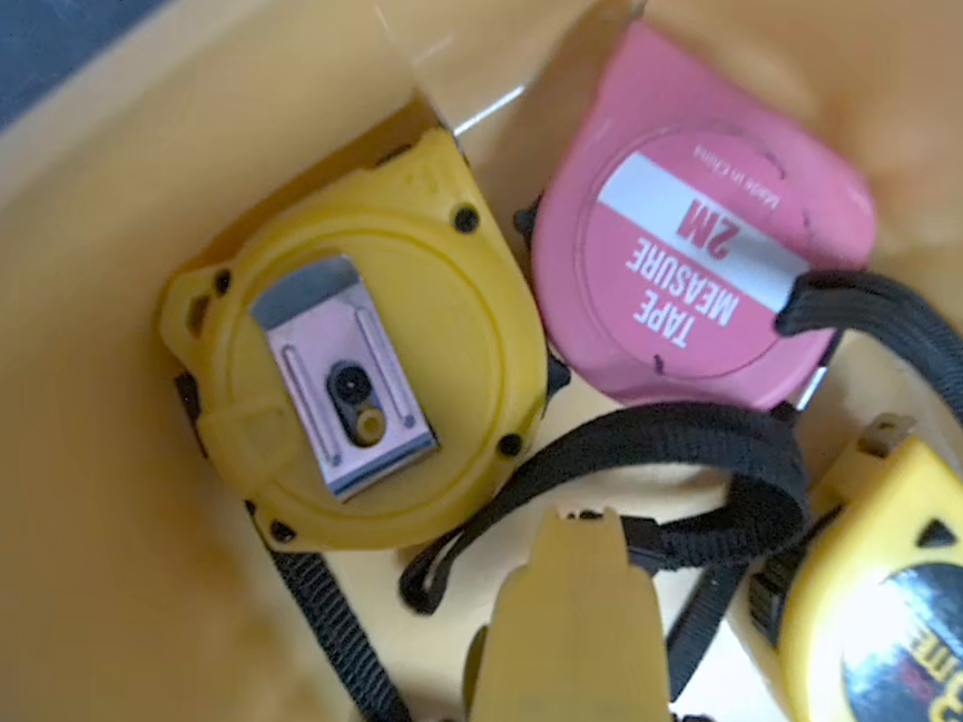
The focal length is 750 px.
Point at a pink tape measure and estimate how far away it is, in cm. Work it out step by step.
Pixel: (698, 203)
Edge pixels: (556, 176), (791, 290)
Apparent span = sqrt((791 - 556)**2 + (290 - 176)**2) = 261 px
Actual span ~ 4.6 cm
Distance = focal length * actual span / apparent span = 750 * 4.6 / 261 = 13.2 cm
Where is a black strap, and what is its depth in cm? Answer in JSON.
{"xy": [838, 299], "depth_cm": 13.2}
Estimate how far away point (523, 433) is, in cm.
12.8
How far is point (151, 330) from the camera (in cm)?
13.1
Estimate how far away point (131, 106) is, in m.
0.082
